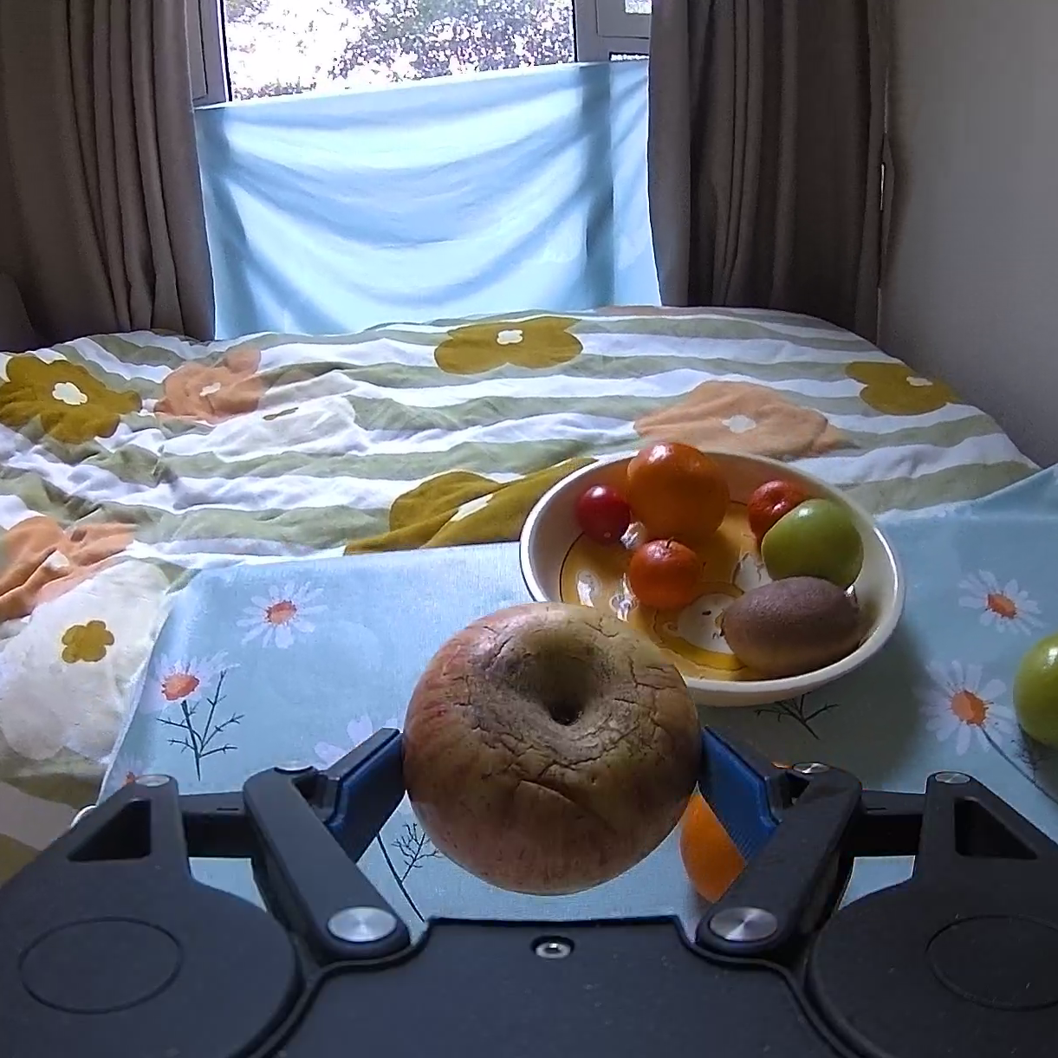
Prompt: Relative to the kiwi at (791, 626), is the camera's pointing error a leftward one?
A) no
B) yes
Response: B)

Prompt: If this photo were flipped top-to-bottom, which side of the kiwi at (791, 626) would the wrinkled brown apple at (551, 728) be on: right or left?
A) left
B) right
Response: A)

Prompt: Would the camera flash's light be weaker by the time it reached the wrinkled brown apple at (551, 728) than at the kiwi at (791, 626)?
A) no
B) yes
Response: A)

